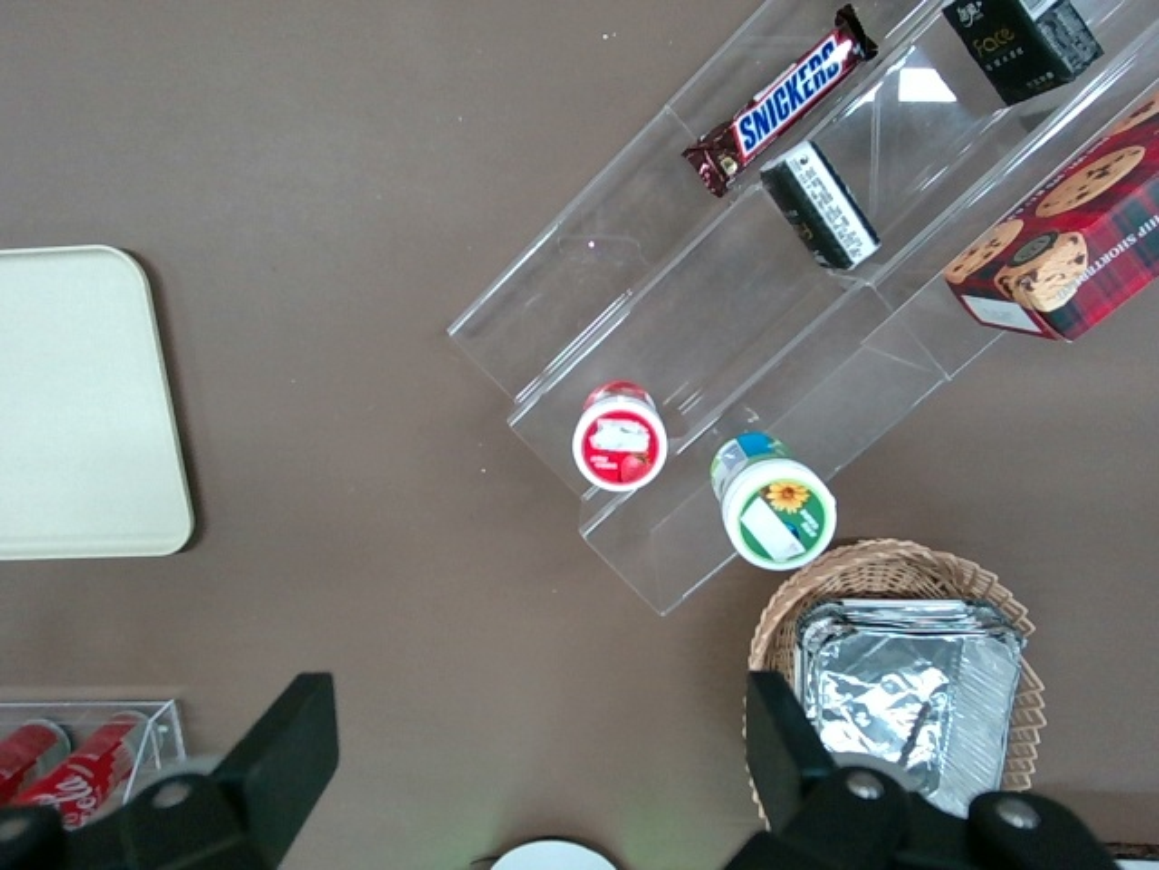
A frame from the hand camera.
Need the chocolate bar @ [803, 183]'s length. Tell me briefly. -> I'd guess 7.5 centimeters.
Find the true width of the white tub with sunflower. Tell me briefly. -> I'd estimate 5.1 centimeters.
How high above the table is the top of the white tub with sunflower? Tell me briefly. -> It reaches 23.7 centimeters.
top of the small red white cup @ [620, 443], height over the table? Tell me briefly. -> It reaches 17.3 centimeters.
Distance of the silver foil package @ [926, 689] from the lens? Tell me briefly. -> 56.2 centimeters or so.
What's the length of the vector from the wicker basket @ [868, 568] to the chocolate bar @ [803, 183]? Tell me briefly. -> Around 33.5 centimeters, point to point.
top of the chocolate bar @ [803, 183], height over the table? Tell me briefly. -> It reaches 14.7 centimeters.
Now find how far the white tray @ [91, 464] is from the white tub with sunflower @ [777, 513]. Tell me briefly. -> roughly 59.1 centimeters
